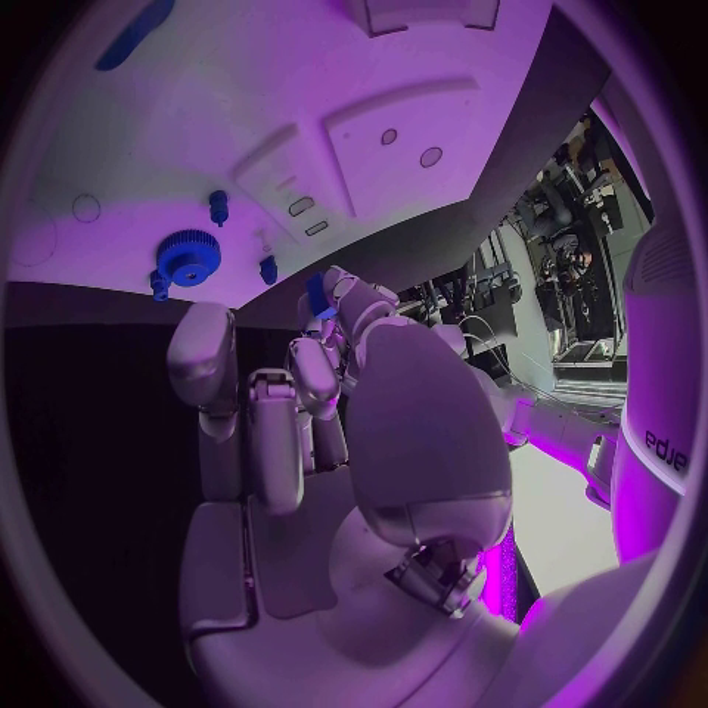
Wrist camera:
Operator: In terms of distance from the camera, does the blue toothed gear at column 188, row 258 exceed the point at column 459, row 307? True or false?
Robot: False
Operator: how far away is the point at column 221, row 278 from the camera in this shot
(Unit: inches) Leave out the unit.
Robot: 7.8
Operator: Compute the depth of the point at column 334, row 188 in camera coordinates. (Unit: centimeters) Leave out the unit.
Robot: 14.4
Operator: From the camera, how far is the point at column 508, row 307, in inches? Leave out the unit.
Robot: 45.9
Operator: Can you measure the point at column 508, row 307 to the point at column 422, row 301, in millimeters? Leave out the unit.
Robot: 665
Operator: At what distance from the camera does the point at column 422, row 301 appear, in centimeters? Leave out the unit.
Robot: 145.3
